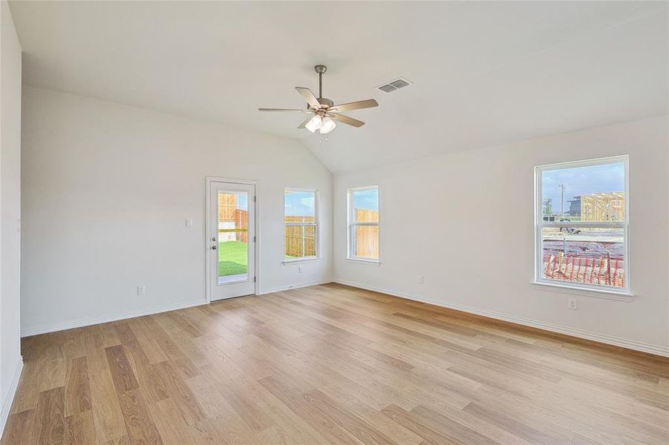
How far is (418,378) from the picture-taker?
2.75 meters

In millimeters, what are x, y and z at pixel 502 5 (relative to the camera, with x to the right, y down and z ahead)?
(1212, -1568, 2281)

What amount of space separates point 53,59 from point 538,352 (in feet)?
19.0

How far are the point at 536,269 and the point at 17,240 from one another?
5589 mm

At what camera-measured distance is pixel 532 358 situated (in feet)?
10.4

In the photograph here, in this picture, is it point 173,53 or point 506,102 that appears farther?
point 506,102

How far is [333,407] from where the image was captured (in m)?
2.34

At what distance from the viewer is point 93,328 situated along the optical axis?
13.2 ft

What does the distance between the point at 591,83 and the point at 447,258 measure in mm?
2810

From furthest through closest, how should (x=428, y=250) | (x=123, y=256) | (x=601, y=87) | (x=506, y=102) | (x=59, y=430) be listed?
(x=428, y=250)
(x=123, y=256)
(x=506, y=102)
(x=601, y=87)
(x=59, y=430)

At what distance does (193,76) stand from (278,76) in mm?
952

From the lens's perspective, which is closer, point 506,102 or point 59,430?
point 59,430

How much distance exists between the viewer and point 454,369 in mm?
2912

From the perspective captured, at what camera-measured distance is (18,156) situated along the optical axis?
2.84m

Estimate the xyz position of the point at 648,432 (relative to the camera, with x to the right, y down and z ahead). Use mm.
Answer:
(2060, 1376, 2072)

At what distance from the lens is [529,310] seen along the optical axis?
4117 mm

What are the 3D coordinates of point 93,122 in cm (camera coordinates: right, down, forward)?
(-320, -133, 420)

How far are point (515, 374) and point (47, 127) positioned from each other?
585cm

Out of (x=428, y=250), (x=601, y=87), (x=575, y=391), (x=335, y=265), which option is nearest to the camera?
(x=575, y=391)

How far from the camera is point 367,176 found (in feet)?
20.3

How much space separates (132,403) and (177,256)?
276 centimetres

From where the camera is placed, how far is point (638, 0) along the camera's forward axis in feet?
7.25
